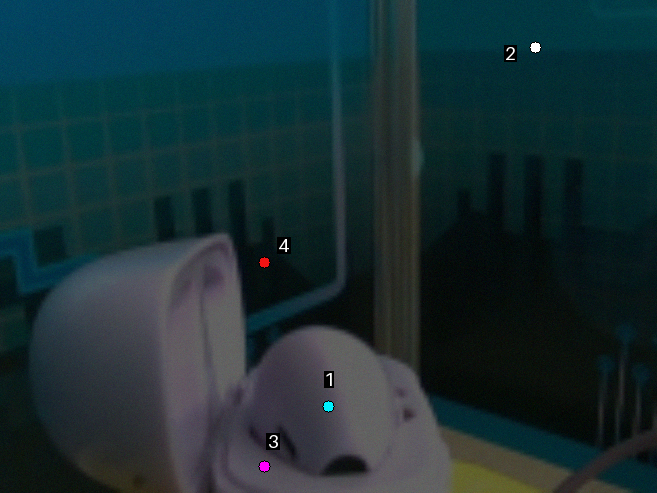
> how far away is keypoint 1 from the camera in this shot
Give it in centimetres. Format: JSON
{"estimate_cm": 6.0}
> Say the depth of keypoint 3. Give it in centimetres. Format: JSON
{"estimate_cm": 6.1}
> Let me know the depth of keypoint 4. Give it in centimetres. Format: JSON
{"estimate_cm": 77.1}
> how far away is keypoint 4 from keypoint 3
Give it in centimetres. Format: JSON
{"estimate_cm": 71.3}
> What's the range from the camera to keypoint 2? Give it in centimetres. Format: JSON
{"estimate_cm": 75.3}
